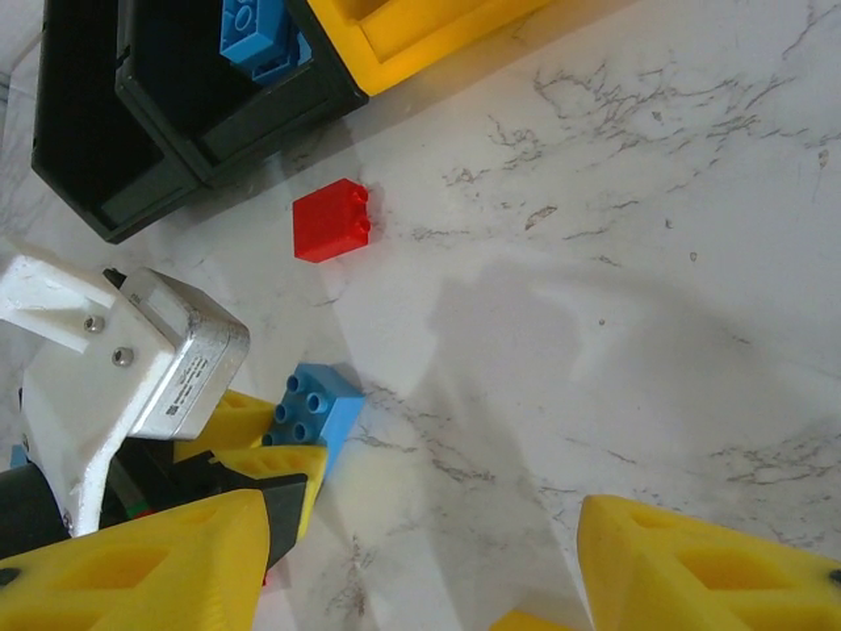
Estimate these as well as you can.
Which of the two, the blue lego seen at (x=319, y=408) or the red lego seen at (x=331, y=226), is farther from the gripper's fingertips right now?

red lego

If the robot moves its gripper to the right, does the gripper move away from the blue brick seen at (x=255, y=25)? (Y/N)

Y

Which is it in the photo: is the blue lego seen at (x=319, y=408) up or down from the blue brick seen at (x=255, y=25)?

down

